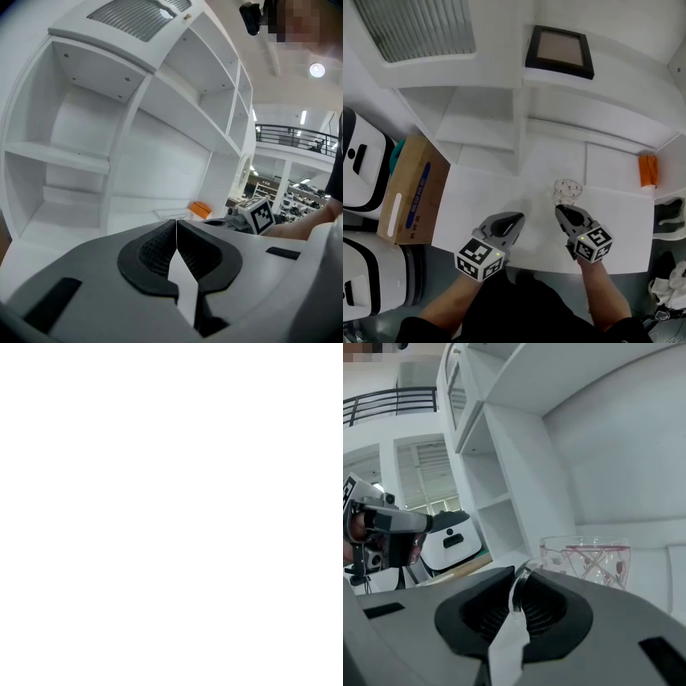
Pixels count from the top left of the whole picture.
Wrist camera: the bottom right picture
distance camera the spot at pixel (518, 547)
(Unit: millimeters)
About 586 millimeters from the camera.
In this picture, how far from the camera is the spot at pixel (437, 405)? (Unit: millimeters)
1610 millimeters, roughly.
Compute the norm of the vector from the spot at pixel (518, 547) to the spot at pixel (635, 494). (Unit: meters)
I'd say 0.496 meters.
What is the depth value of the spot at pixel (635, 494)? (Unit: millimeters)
258 millimeters from the camera.
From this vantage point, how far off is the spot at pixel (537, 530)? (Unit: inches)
12.6 inches from the camera.
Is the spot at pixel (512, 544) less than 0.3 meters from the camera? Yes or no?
No.
